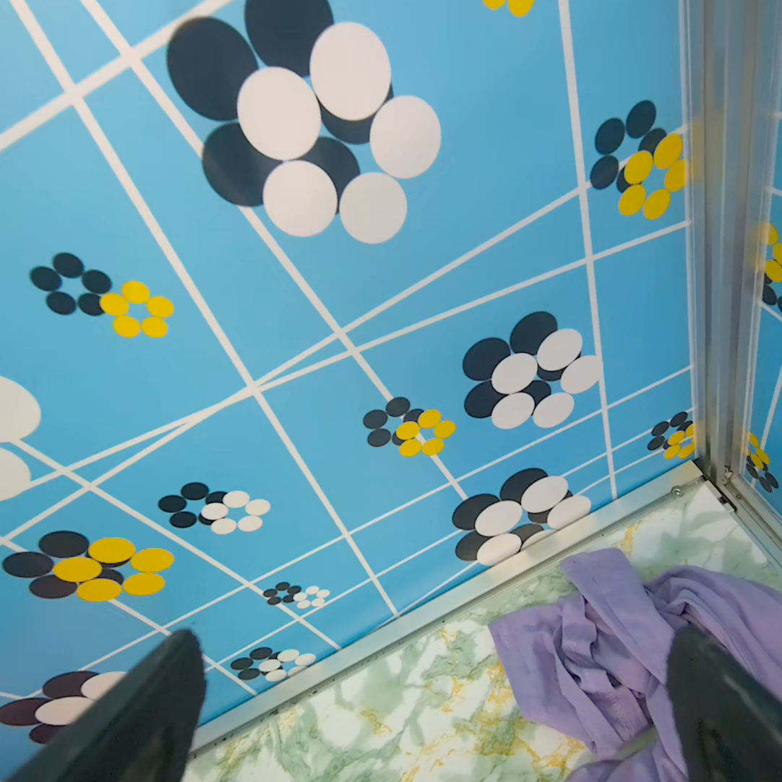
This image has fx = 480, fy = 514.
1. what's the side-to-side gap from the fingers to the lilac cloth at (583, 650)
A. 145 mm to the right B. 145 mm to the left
A. 145 mm to the right
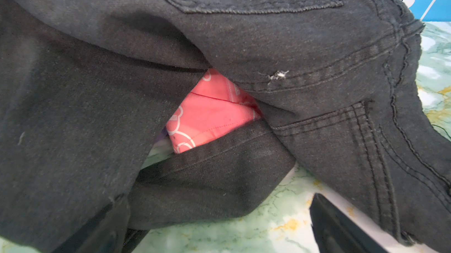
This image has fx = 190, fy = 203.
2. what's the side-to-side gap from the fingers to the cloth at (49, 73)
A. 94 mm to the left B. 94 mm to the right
A. 94 mm to the left
